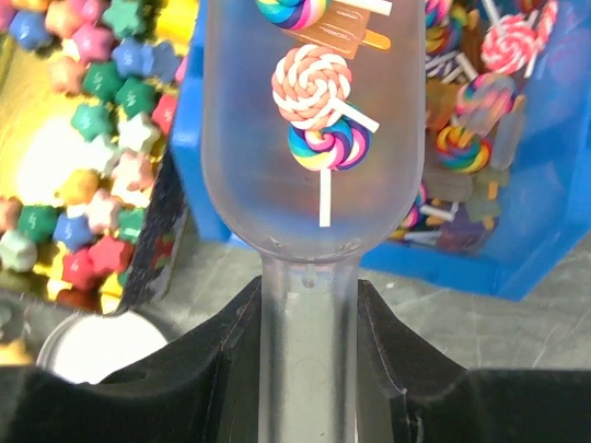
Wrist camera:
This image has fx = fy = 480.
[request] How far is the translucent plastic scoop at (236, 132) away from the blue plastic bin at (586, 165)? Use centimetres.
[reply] I get 11.8 centimetres.
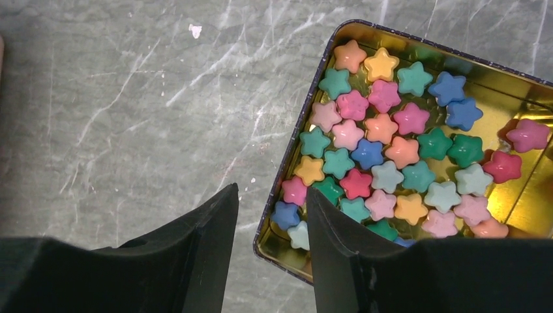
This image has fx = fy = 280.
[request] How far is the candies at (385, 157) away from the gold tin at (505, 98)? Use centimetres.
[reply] I get 9.3 centimetres.
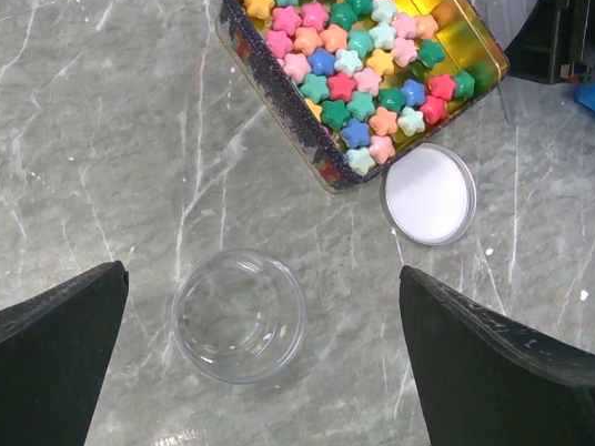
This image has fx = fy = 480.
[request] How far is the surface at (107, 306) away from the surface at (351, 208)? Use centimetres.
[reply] I get 27.2 centimetres.
